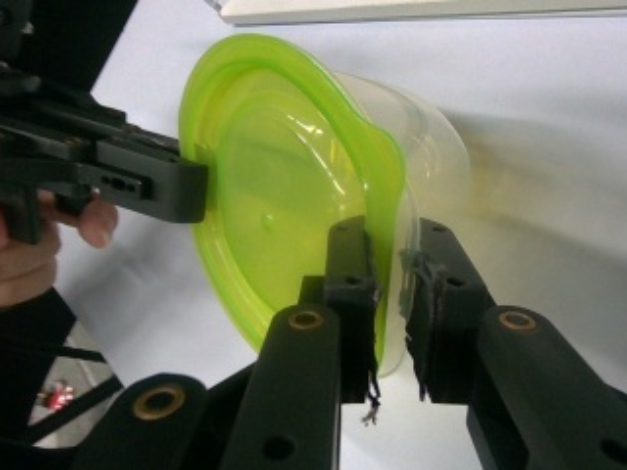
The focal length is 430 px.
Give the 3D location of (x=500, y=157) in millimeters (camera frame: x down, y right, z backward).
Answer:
(-30, 72, -159)

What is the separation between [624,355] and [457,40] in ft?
0.47

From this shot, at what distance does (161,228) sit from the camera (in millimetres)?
299

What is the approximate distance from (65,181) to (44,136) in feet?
0.06

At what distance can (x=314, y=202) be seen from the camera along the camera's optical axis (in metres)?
0.12

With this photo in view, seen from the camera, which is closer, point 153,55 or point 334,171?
point 334,171

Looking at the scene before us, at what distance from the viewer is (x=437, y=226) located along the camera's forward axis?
10.4 centimetres

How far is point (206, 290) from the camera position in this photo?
0.25 m

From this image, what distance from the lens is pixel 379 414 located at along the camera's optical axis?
0.16 m

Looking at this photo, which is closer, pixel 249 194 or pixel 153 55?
pixel 249 194

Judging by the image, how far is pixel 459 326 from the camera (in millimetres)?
74

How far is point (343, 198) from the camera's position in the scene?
0.351 ft

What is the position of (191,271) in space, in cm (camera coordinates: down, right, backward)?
(2.2, -7.3, -26.2)

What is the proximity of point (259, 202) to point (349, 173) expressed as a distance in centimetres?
4.3

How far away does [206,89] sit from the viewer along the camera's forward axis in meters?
0.15

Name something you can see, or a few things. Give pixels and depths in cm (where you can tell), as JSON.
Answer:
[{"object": "tub", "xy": [434, 147]}, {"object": "lid", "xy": [273, 185], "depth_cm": 13.2}]

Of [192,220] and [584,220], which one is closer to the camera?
[584,220]

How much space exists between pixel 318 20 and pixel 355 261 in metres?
0.21
